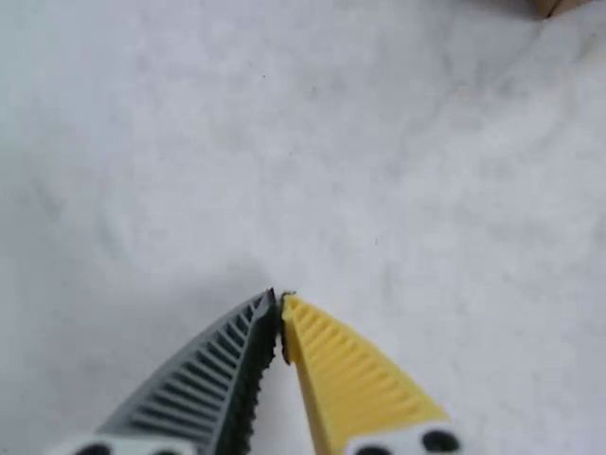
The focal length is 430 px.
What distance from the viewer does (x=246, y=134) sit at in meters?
0.16

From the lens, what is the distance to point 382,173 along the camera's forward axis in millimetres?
150

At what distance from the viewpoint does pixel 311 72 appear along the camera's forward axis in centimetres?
16.0

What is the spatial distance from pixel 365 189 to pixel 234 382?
82 mm

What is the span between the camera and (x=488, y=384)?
0.13 meters

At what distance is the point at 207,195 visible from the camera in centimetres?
15.5

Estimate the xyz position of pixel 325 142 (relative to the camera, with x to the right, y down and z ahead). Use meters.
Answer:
(0.007, -0.031, 0.154)

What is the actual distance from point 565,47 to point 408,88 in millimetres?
57

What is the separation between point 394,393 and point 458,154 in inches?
3.58

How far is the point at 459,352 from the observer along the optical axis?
0.14 metres

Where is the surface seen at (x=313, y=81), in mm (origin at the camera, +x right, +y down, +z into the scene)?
(3, -54, 160)

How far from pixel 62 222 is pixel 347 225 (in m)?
0.10

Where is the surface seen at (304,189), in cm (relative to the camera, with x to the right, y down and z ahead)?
(0.0, -1.4, 15.2)

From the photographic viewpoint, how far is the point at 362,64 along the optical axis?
0.16m

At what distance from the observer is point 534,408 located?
0.432ft

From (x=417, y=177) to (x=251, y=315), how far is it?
74 mm

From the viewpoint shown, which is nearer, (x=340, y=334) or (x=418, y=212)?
(x=340, y=334)

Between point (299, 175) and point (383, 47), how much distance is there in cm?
5.8

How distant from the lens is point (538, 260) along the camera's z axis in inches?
5.49

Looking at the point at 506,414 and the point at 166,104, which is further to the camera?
the point at 166,104
